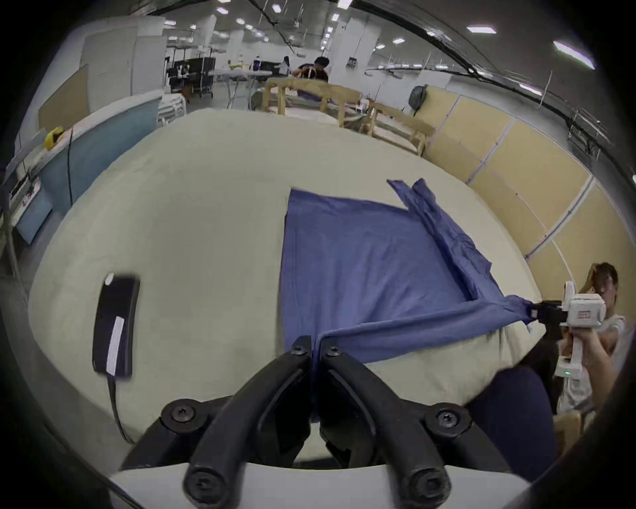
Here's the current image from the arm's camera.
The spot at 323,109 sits 125.2 centimetres from the camera.
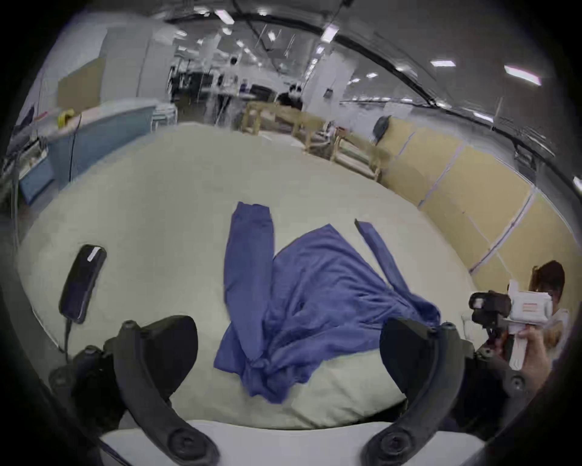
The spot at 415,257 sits 58.8 centimetres from the camera.
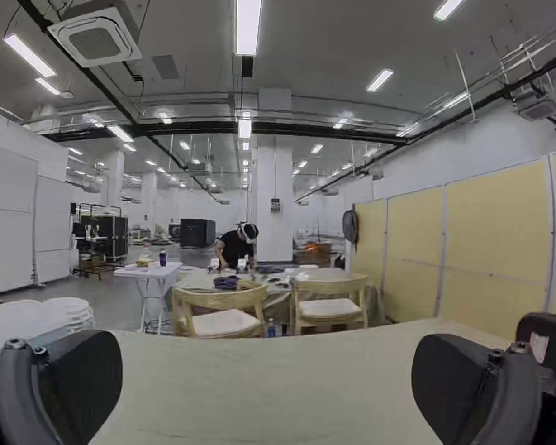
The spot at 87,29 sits 188.0 centimetres from the camera.
